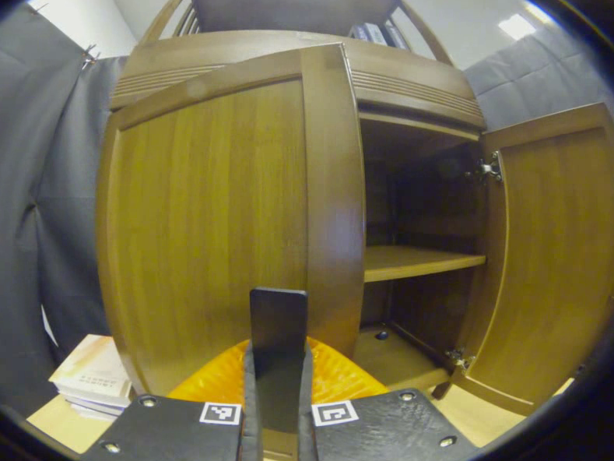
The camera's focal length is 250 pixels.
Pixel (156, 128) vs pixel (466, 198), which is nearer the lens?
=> pixel (156, 128)
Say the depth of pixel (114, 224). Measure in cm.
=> about 10.7 centimeters
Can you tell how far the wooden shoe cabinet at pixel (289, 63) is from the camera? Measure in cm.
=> about 8.4 centimeters
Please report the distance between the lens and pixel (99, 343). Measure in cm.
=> about 14.8 centimeters
